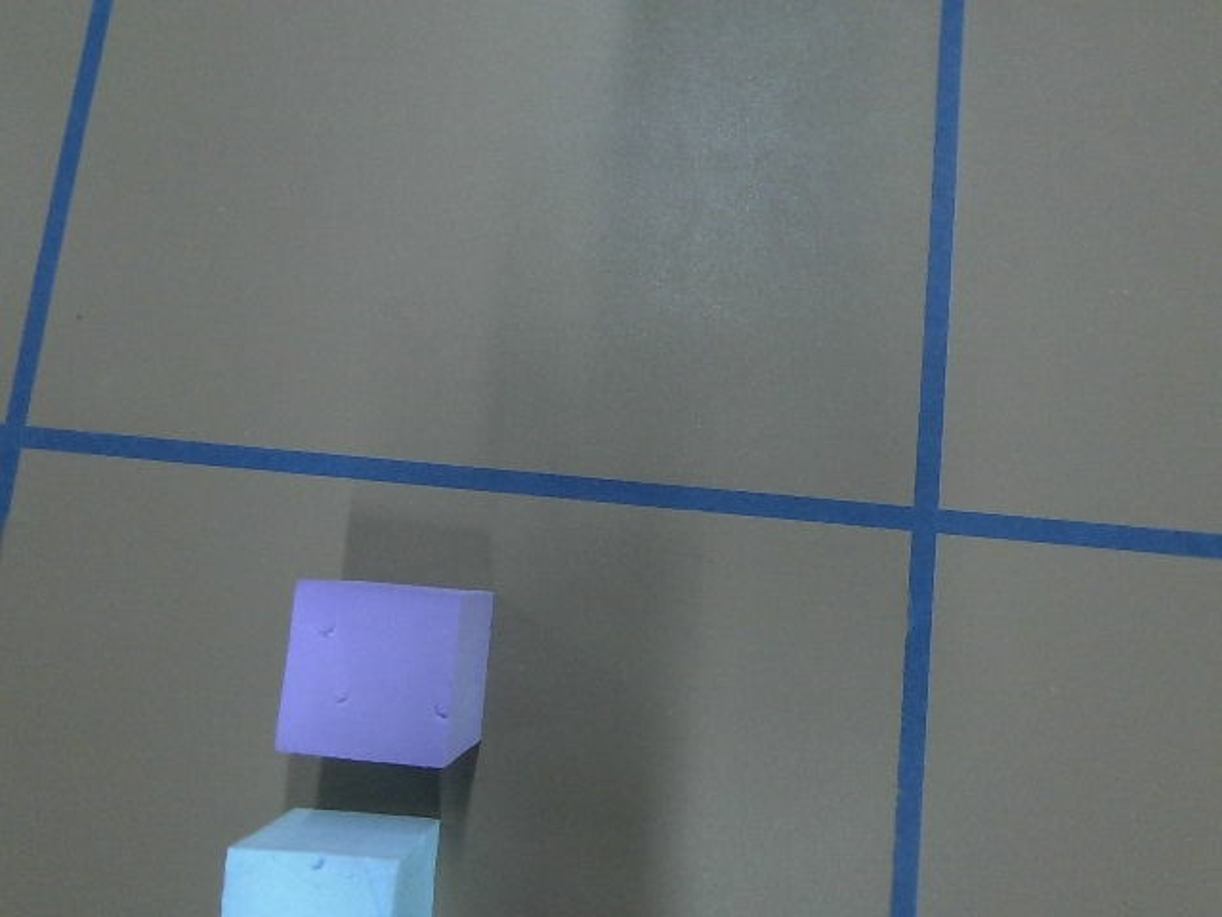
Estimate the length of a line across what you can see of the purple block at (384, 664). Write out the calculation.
Real size ~ 6.1 cm
Endpoints: (376, 762), (392, 585)
Apparent size = sqrt((392 - 376)**2 + (762 - 585)**2) = 178 px
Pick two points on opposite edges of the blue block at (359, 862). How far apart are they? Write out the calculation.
Real size ~ 7.6 cm
Endpoints: (226, 862), (434, 862)
Apparent size = 434 - 226 = 208 px
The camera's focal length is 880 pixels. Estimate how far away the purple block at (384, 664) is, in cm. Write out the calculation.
Distance from the camera = focal length * real size / apparent size = 880 * 6.1 / 178 = 30.2 cm
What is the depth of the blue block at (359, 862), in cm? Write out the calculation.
Distance from the camera = focal length * real size / apparent size = 880 * 7.6 / 208 = 32.2 cm
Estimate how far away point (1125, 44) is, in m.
0.384
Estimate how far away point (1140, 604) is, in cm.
35.1
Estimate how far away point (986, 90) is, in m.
0.386
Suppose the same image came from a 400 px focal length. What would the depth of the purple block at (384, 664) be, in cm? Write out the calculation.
Distance from the camera = focal length * real size / apparent size = 400 * 6.1 / 178 = 13.7 cm
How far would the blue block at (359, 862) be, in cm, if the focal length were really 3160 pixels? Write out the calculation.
Distance from the camera = focal length * real size / apparent size = 3160 * 7.6 / 208 = 115.5 cm
